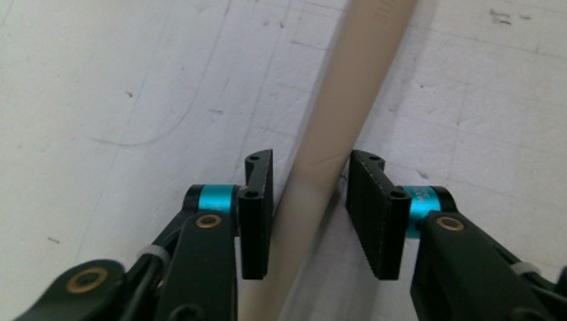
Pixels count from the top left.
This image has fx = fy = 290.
Of the two, the surface at (x=328, y=18) and the handle near (x=348, y=86), which is closest to the camera? Return JSON.
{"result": "handle near (x=348, y=86)"}

Next: the surface at (x=401, y=150) or the surface at (x=423, y=195), which is closer to the camera? Return JSON.
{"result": "surface at (x=423, y=195)"}

Judging from the image, how far is the handle near (x=348, y=86) from the surface at (x=338, y=90) (m)? Return JSON.
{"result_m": 0.003}

Depth of the surface at (x=471, y=178) from the viewer (m)? Return JSON.
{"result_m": 0.104}

Which is farther out, the surface at (x=338, y=90) or the surface at (x=149, y=237)? Return JSON.
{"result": "surface at (x=149, y=237)"}

Does the gap between the lens and the surface at (x=63, y=260) exceed 0.2 m? Return JSON.
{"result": false}

Tell me the distance between the surface at (x=471, y=178) and the surface at (x=423, y=195). I need it in m. Return JSON.
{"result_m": 0.045}

